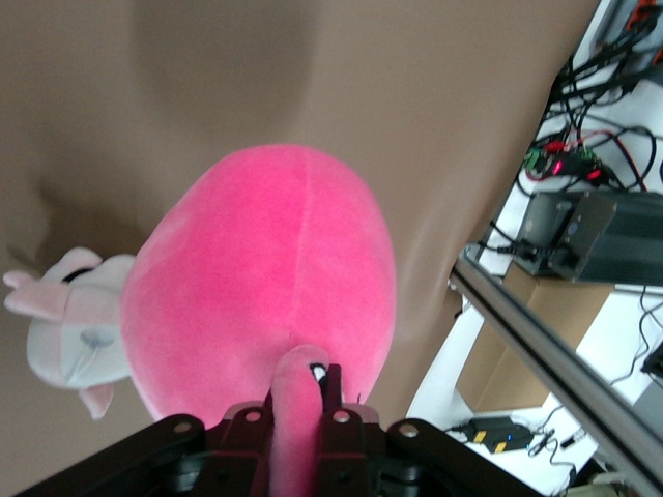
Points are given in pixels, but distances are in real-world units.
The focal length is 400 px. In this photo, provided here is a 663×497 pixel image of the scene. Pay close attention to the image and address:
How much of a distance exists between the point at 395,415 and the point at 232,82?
0.645 metres

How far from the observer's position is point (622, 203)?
506mm

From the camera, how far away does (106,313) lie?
14.55 inches

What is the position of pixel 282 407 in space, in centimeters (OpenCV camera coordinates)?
(-1.5, 4.4, 11.3)

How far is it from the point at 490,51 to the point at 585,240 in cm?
27.7

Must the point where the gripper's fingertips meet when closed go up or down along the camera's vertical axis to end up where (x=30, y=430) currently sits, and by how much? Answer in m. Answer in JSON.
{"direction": "down", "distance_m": 0.193}

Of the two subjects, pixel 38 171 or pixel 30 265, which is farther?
pixel 30 265

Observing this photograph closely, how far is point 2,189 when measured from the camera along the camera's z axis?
1.361 ft

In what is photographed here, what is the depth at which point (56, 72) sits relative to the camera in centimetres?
37.8

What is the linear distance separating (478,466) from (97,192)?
0.468 meters

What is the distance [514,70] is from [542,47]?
1.65 inches

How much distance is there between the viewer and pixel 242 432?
0.365ft

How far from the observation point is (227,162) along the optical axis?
191 millimetres

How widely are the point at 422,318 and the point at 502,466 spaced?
0.615 metres

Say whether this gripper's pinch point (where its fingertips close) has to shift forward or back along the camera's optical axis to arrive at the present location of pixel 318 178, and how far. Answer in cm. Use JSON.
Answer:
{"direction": "forward", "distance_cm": 2.2}

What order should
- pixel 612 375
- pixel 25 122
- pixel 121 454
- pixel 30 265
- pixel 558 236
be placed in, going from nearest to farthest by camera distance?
1. pixel 121 454
2. pixel 25 122
3. pixel 30 265
4. pixel 558 236
5. pixel 612 375

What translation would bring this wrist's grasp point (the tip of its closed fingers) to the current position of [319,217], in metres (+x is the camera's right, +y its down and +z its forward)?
(0.004, -0.077, 0.008)

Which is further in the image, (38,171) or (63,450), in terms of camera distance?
(63,450)

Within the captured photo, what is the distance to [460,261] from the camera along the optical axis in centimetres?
59.5

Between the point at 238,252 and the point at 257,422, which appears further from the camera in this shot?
the point at 238,252

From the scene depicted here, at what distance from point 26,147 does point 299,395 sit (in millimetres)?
440

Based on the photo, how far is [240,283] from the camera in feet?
0.504

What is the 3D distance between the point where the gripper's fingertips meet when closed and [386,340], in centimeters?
4.4

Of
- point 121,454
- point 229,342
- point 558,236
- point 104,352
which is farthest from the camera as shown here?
point 558,236

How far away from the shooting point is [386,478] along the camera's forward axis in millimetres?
109

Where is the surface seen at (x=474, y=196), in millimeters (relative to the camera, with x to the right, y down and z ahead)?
(199, -80, 567)

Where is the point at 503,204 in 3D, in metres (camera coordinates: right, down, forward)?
(0.255, -0.073, 0.602)
